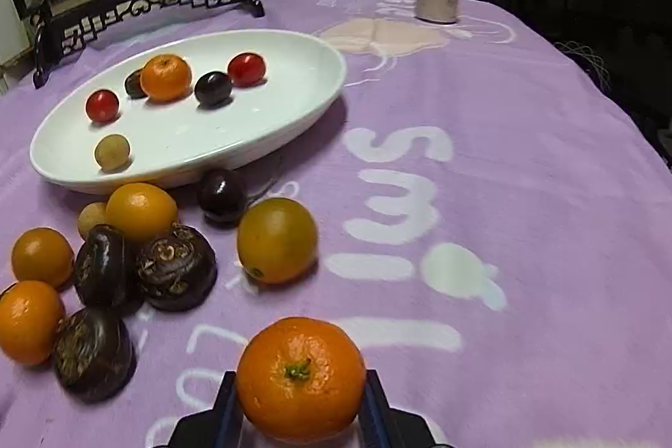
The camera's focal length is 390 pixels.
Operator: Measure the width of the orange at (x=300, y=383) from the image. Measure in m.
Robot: 0.037 metres.
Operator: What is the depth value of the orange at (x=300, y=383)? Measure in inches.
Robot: 4.0 inches.
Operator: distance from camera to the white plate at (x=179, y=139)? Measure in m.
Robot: 0.260 metres.
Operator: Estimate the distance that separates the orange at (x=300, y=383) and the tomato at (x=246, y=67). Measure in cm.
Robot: 28.1 centimetres.
